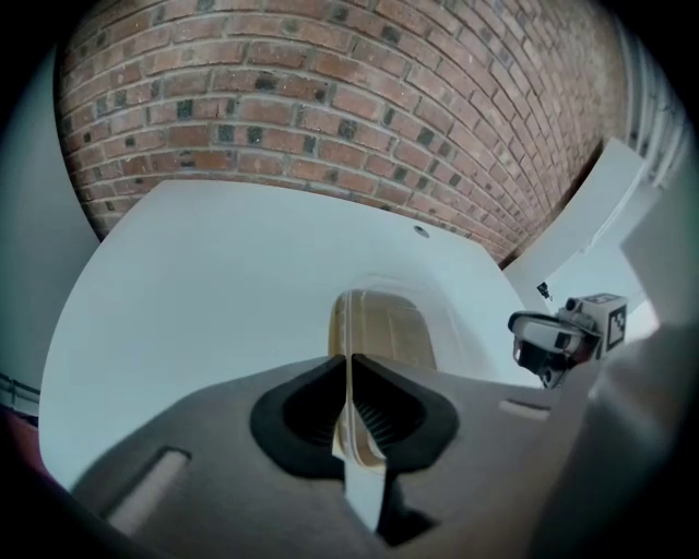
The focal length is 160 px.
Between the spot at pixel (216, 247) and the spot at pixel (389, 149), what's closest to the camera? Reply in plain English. The spot at pixel (216, 247), it seems.
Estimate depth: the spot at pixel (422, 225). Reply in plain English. Somewhere near 50.3 centimetres.
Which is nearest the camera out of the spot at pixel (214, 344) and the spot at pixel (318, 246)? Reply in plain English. The spot at pixel (214, 344) sits closer.
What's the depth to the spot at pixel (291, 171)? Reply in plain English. The depth is 34.4 centimetres.
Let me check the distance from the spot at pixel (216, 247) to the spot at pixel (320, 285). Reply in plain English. Around 16.8 centimetres.
